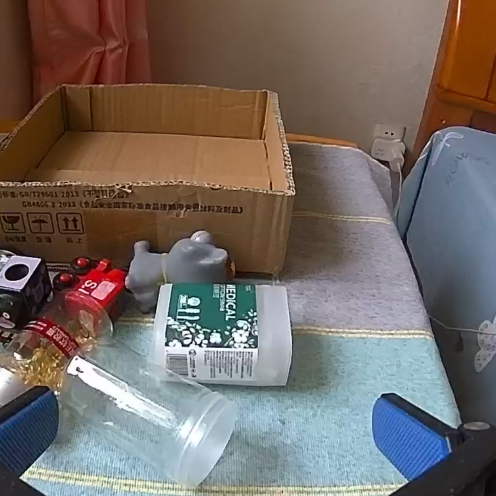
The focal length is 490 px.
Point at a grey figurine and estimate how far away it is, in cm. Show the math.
Pixel: (195, 261)
Opposite edges: (125, 282), (218, 247)
Size in the image = √((218 - 125)² + (282 - 247)²) = 99 px
Actual size ≈ 6.7 cm
Depth = focal length × actual size / size in the image = 490 × 6.7 / 99 = 33.2 cm
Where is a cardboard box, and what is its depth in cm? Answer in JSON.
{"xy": [100, 169], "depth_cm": 47.1}
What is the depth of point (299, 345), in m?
0.334
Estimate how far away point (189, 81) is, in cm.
116.6
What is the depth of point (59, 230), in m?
0.352
